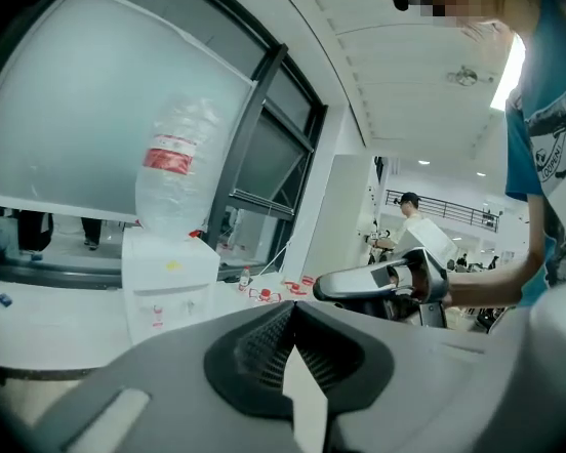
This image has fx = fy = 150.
camera to the surface at 300,161 longer than camera to the surface at 389,317?
=> yes
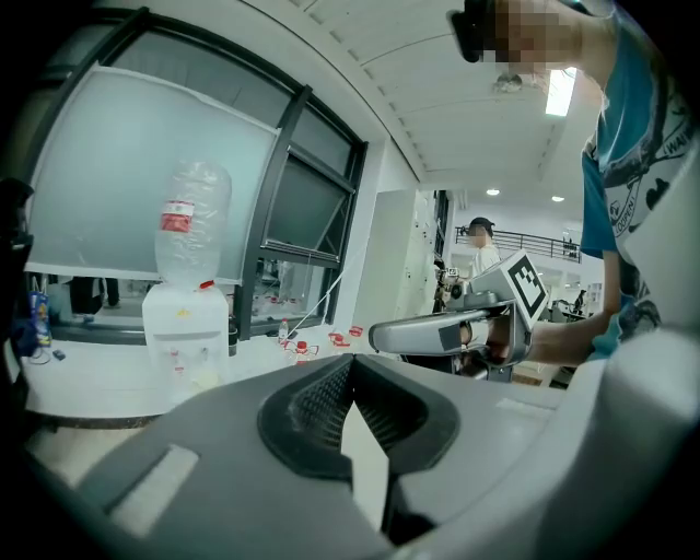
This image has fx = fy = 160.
camera to the surface at 271,273 longer than camera to the surface at 351,167?
=> no
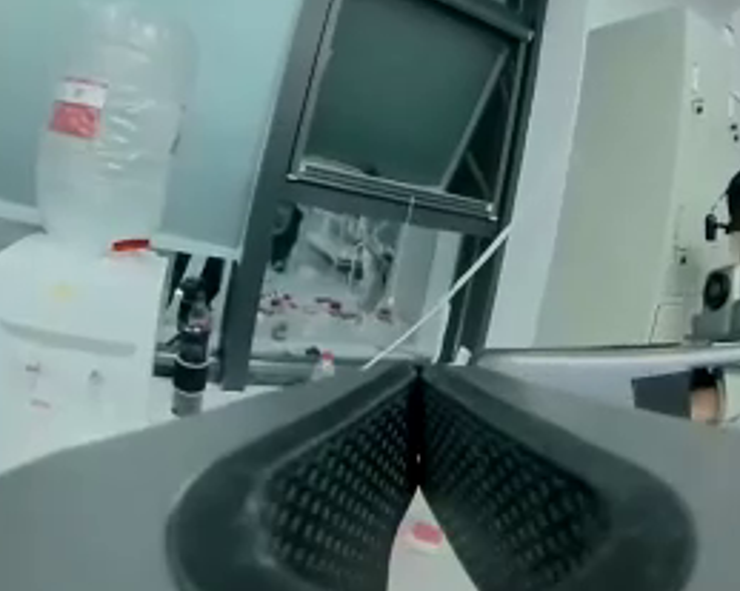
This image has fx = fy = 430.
camera to the surface at 655,15 longer than camera to the surface at 75,41?
=> yes
